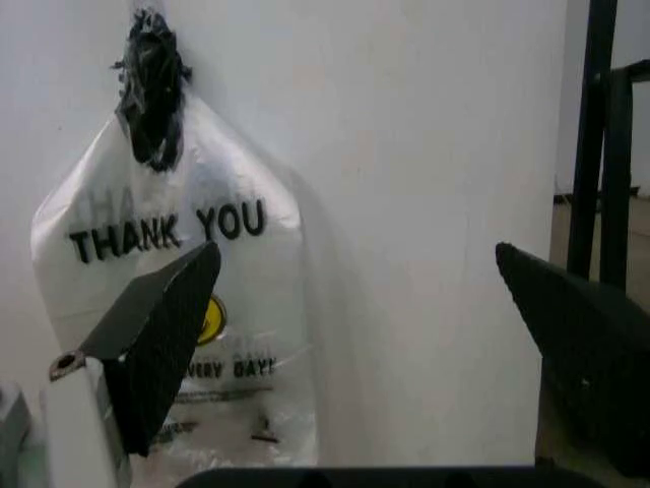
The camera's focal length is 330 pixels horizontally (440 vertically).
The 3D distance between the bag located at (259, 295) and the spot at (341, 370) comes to 15.4 centimetres.
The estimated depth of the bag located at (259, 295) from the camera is 39.2 centimetres.
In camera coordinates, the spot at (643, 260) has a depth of 131.9 centimetres.
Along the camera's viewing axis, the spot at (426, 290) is 45.2 centimetres out.
